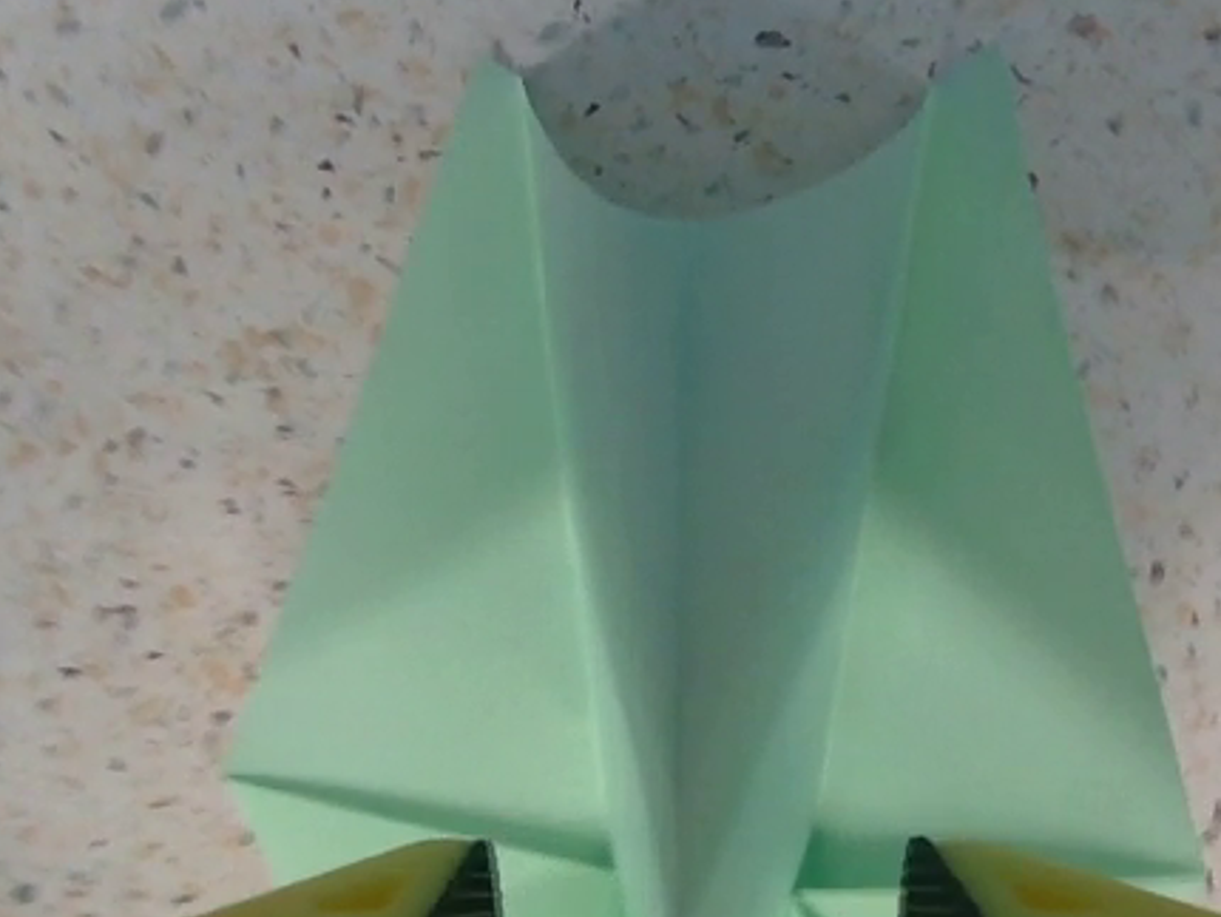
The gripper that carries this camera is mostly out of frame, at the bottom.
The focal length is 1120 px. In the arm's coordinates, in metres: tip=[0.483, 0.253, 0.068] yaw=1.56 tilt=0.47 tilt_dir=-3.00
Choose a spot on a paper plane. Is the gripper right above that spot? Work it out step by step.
Paper plane: pixel (711, 557)
Where the gripper would land: (730, 757)
Offset right in the picture ≈ -0.002 m
Offset up in the picture ≈ 0.025 m
Picture right, in the arm's axes = (cos(yaw), sin(yaw)) = (cos(1.56), sin(1.56)) = (0.011, 1.000)
Picture up, in the arm's axes = (-sin(yaw), cos(yaw)) = (-1.000, 0.011)
Move = offset right · picture right + offset up · picture up = -0.002 · (0.011, 1.000) + 0.025 · (-1.000, 0.011) = (-0.025, -0.002) m
Target = tip + move = (0.483, 0.253) + (-0.025, -0.002) = (0.458, 0.251) m
Length of the move = √((-0.025)² + (-0.002)²) = 0.025 m
Lined up (within 0.02 m)? 0.025 ≥ 0.02, so no
